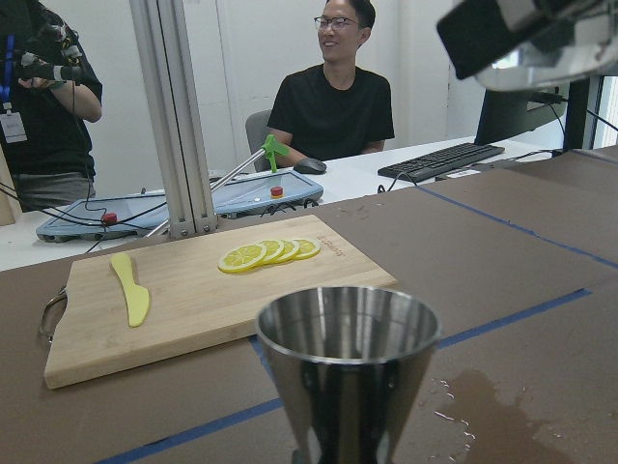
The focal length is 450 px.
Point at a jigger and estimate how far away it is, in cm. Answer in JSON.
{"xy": [349, 350], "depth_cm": 14.1}
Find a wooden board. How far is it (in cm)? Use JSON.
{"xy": [203, 306], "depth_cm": 44.0}
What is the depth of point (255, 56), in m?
2.473
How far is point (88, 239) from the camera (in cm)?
95.3
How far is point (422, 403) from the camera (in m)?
0.327
